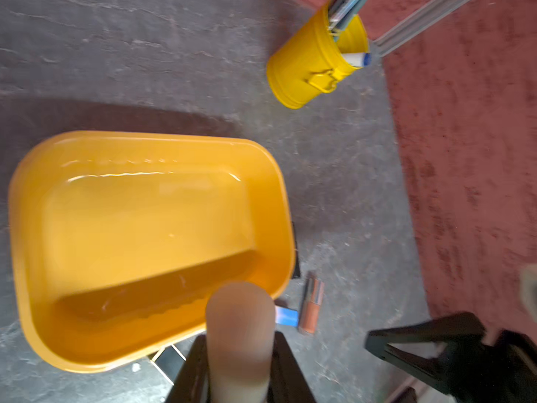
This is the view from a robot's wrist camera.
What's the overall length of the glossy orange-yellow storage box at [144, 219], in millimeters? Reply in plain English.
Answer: Taking its longest dimension, the glossy orange-yellow storage box at [144, 219] measures about 244 mm.
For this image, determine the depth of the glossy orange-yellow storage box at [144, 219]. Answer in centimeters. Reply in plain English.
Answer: The distance between the lens and the glossy orange-yellow storage box at [144, 219] is 26.1 cm.
